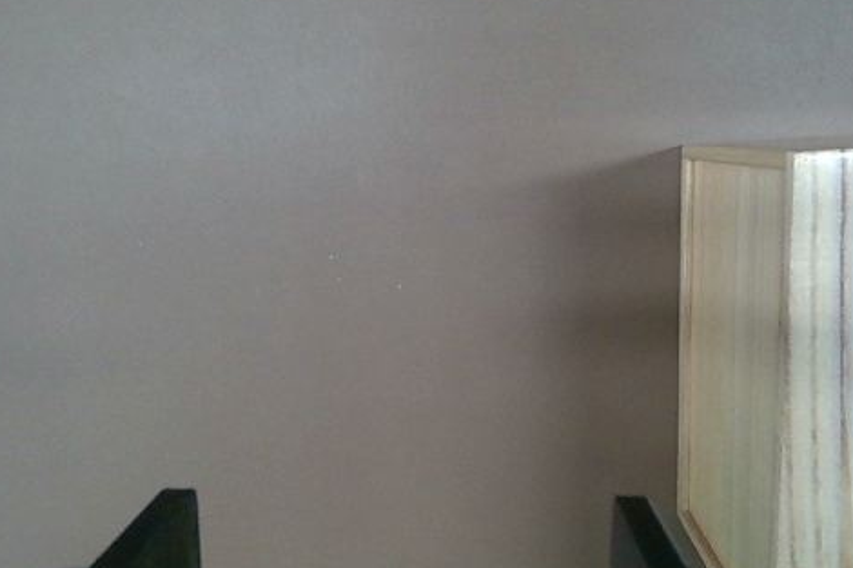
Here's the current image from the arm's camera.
How far are the fingers' ends from the box at (x=852, y=411)?
A) 73.5 cm
B) 151.2 cm
C) 35.8 cm
C) 35.8 cm
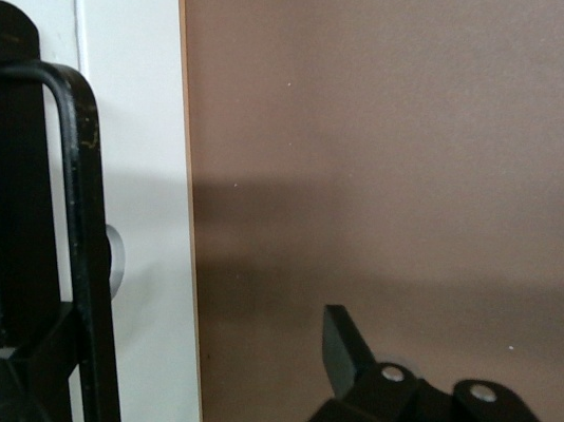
How far are the fingers' ends from the handle bar at (x=83, y=233)?
A) 2.2 cm
B) 6.8 cm
C) 3.2 cm
D) 4.7 cm
B) 6.8 cm
